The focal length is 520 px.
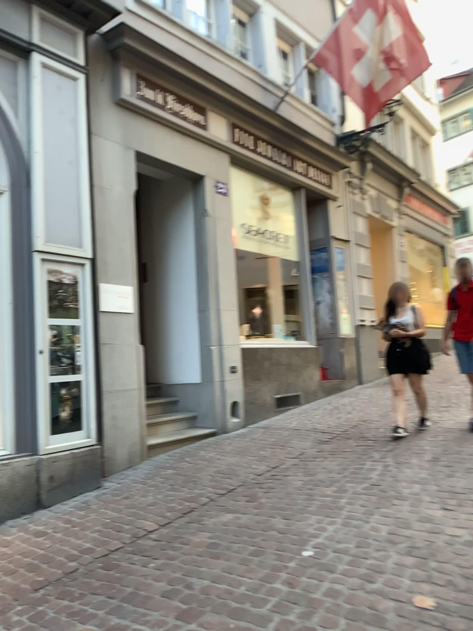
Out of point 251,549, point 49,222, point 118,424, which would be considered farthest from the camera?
point 118,424

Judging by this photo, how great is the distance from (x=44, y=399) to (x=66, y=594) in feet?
5.89

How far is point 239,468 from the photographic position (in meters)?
4.49

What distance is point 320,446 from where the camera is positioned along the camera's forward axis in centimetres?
483

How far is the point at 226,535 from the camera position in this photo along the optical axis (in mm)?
3078

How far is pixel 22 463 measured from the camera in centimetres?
391

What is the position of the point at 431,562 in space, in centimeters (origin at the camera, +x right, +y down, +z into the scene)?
(94, 122, 251)

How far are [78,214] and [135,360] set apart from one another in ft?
4.73

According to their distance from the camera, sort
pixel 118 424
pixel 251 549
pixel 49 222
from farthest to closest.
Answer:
1. pixel 118 424
2. pixel 49 222
3. pixel 251 549

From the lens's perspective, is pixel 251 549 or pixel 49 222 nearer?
pixel 251 549

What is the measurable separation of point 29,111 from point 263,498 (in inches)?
141

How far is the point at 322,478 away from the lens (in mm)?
3930

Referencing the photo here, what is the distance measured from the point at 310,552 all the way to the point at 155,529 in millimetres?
1074

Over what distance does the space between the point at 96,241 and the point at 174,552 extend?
2.92 metres

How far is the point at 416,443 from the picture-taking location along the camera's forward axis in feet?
14.8

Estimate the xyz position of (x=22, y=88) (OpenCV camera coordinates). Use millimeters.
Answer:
(-1773, -1827, 4336)

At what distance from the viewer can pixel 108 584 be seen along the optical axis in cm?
265

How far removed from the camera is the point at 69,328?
175 inches

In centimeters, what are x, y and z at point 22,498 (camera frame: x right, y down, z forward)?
(-159, 141, 389)

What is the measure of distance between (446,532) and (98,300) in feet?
11.1

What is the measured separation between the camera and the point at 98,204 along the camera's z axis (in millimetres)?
4859

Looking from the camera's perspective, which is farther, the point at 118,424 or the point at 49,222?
the point at 118,424
